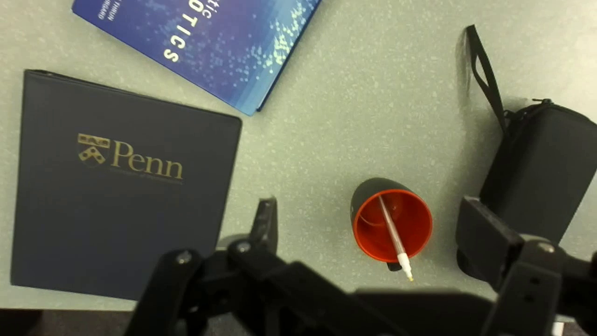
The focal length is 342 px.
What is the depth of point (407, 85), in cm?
43.6
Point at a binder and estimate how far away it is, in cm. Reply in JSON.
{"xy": [126, 218], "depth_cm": 46.1}
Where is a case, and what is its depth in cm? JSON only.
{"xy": [546, 171], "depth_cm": 40.6}
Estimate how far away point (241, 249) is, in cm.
11.4
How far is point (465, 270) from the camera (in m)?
0.455
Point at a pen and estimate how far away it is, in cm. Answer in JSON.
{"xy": [394, 231], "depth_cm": 40.9}
